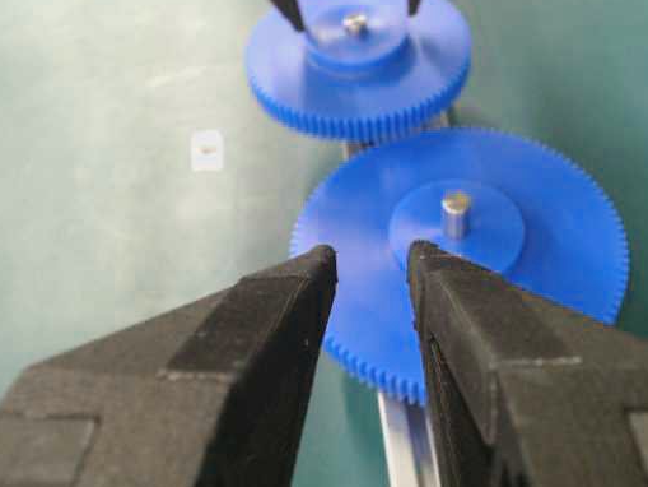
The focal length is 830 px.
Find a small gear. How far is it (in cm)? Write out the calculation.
Pixel: (369, 70)
Edge pixels: (246, 62), (469, 62)
Apparent size = 469 - 246 = 223 px
Physical size ≈ 11.2 cm
Depth = focal length * physical size / apparent size = 830 * 11.2 / 223 = 41.7 cm
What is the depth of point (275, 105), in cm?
39.8
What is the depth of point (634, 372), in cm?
8.0
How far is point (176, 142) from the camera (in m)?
0.50
